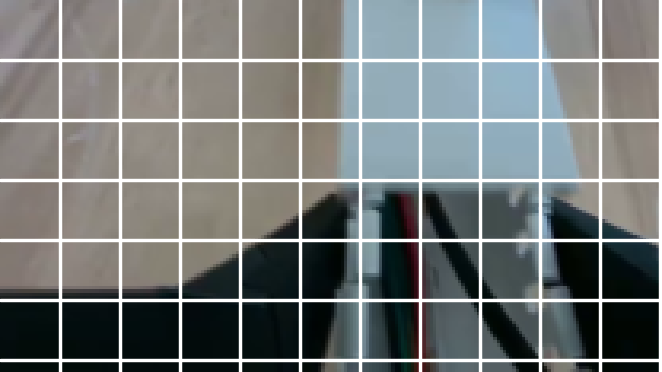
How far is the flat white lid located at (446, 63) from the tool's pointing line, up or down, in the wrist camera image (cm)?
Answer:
Up: 3.9 cm.
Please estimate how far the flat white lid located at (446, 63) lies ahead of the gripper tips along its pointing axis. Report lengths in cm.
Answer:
0.7 cm.
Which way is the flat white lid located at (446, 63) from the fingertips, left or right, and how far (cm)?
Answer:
Right: 0.3 cm.
